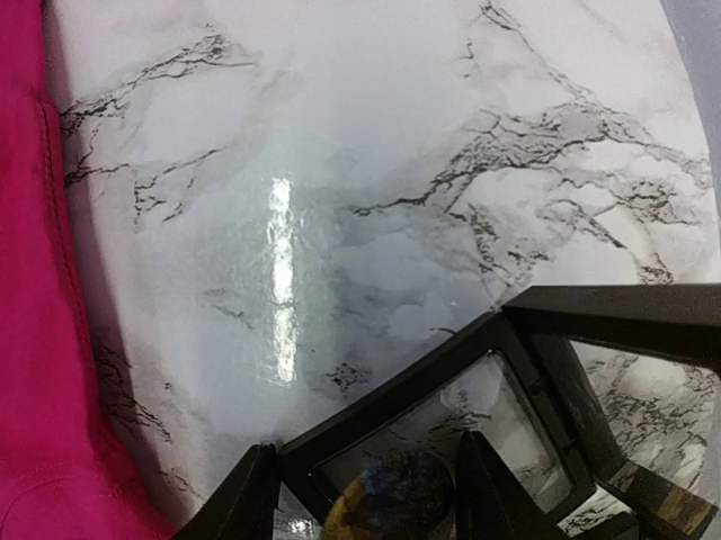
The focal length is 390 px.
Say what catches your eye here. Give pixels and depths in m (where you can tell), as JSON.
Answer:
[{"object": "marble tabletop", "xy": [338, 169], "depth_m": 0.098}, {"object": "round dark-and-gold brooch", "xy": [394, 504]}, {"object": "small black display case", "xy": [531, 338], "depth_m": 0.092}]

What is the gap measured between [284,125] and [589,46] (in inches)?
4.23

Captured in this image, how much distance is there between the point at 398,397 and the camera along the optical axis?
92 millimetres

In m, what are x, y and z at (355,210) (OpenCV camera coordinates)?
(0.001, -0.014, 0.098)

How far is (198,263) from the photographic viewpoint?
0.317 feet

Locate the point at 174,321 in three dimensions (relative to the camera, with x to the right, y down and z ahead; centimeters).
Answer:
(-4.7, 1.4, 9.6)

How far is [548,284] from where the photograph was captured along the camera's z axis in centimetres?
9.9

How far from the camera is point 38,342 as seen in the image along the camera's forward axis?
0.280ft

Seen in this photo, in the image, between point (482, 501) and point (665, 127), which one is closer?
point (482, 501)

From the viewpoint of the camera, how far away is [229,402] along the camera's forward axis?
0.315ft

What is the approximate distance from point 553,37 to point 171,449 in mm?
175

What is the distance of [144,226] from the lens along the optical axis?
9.6cm

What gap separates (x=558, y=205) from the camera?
0.327 ft

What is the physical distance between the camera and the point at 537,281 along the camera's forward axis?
3.90 inches

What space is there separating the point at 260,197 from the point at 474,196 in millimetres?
56

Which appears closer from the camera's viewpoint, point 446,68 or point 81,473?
point 81,473

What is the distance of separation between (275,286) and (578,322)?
71 mm
